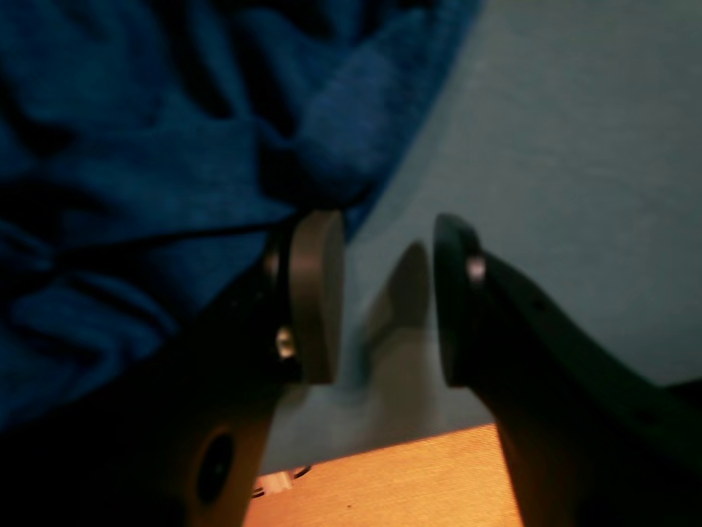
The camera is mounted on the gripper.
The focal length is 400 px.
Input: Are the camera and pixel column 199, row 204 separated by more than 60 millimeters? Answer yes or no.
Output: Yes.
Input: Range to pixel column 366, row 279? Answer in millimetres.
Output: 123
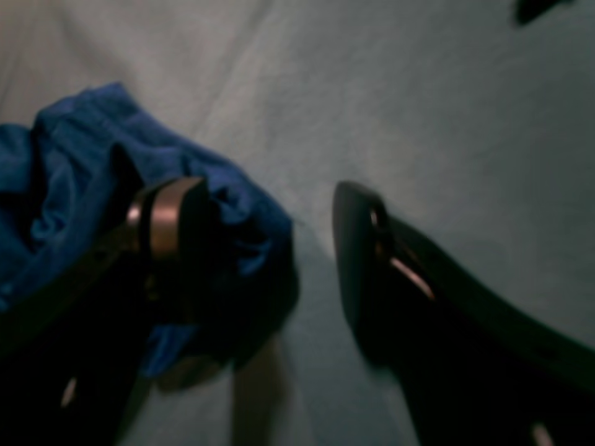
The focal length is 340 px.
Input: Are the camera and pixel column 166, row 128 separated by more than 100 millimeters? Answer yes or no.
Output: Yes.
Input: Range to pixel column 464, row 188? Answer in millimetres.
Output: 108
